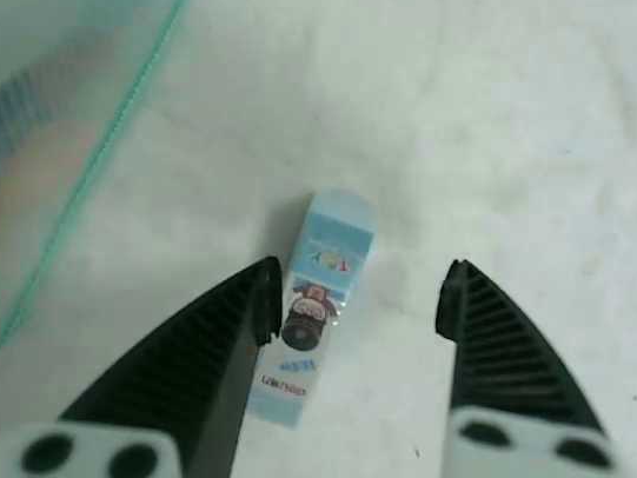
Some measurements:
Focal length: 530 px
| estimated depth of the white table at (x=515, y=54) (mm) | 135 |
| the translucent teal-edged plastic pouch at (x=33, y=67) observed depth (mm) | 140 |
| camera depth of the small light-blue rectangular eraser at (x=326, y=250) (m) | 0.134 |
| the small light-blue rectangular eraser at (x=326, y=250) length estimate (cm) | 6.6 |
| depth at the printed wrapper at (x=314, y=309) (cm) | 13.2 |
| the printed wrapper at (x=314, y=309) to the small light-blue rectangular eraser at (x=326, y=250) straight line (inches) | 0.6 |
